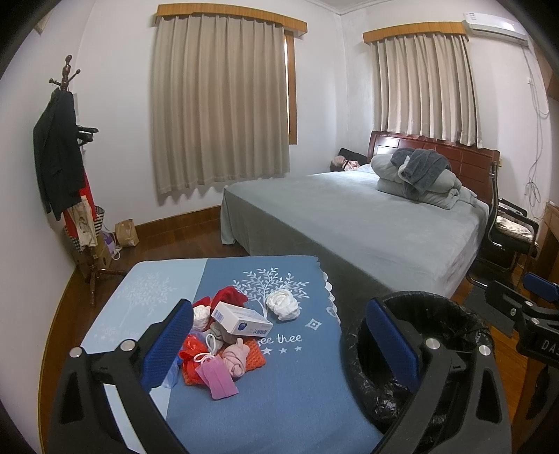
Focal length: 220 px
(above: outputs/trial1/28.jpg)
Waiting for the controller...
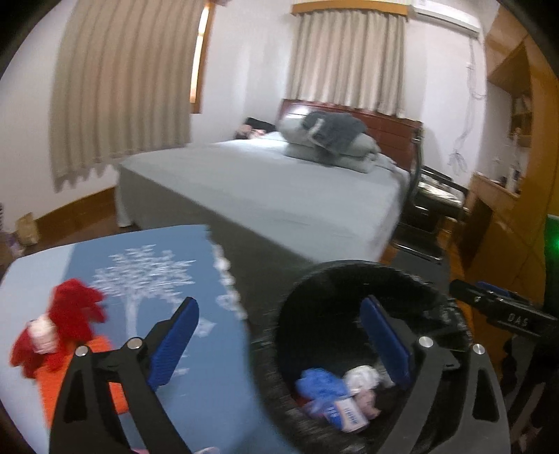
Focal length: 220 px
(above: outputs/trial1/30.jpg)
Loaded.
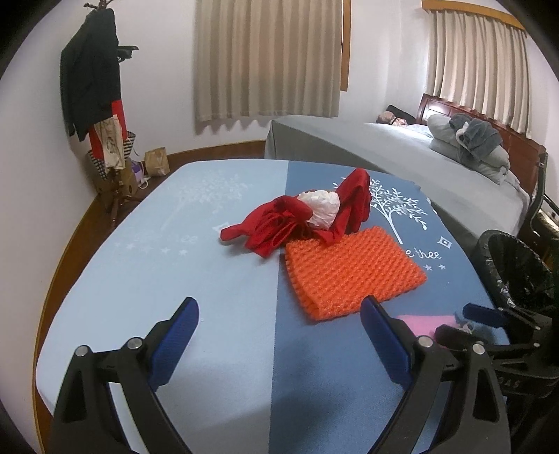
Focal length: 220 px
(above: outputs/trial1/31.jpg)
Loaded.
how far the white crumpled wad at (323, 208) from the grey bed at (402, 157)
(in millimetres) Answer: 869
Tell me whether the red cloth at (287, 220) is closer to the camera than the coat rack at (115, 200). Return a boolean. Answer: true
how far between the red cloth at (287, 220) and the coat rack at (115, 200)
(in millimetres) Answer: 1426
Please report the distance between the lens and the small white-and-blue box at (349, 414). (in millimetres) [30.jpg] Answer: 246
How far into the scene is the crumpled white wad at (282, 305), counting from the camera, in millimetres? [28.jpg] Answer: 412
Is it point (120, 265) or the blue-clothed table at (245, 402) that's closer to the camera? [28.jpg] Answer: blue-clothed table at (245, 402)
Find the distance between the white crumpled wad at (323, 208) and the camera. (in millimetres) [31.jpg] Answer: 228
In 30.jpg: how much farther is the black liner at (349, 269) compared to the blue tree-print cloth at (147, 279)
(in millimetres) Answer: 61
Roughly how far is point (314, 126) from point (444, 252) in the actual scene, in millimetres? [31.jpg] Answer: 1183
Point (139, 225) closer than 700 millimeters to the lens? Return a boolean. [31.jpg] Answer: true
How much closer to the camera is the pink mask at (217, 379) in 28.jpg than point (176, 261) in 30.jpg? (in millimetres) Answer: 105
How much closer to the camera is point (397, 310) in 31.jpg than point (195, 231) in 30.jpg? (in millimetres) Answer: 246
